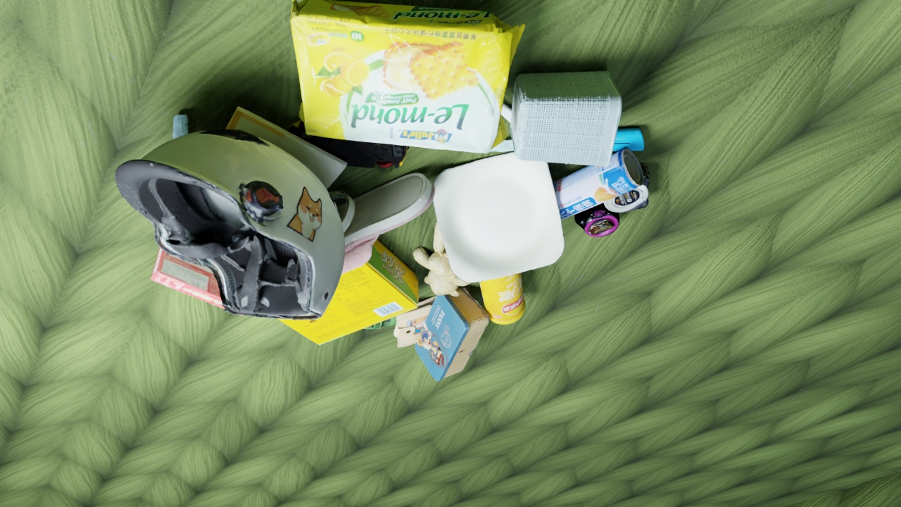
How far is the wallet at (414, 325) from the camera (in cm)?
115.3
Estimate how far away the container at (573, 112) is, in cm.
75.8
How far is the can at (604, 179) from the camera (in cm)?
87.4
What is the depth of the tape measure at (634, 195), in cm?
91.0
